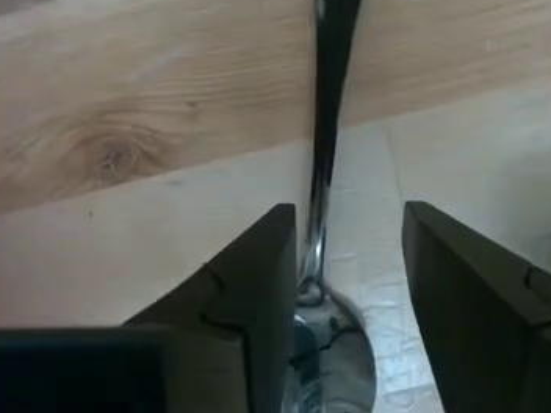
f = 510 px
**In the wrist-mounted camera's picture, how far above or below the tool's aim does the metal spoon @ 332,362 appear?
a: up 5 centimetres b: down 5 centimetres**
b: down 5 centimetres

